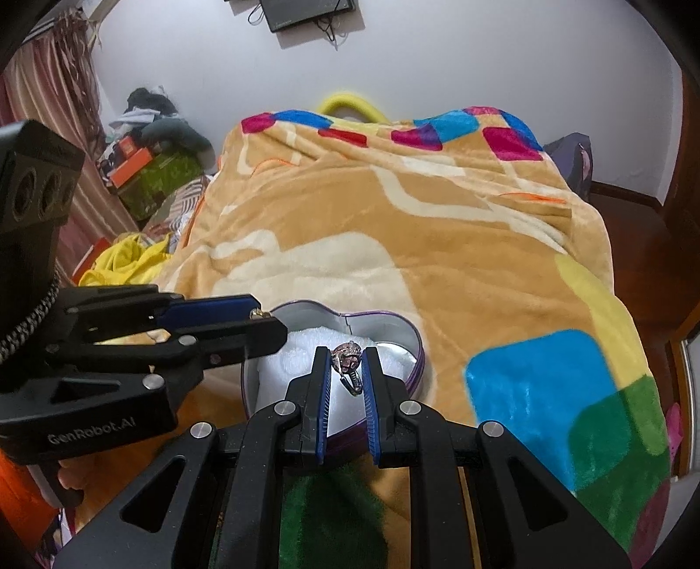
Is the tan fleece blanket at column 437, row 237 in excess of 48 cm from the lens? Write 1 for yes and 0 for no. 0
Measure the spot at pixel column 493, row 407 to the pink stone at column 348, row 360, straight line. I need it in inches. 3.4 in
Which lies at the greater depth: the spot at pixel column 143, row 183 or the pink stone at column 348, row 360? The spot at pixel column 143, row 183
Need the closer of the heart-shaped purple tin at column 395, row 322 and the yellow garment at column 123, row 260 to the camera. The heart-shaped purple tin
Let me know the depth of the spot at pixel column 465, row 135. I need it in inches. 18.1 in
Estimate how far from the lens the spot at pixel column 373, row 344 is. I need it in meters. 0.150 m
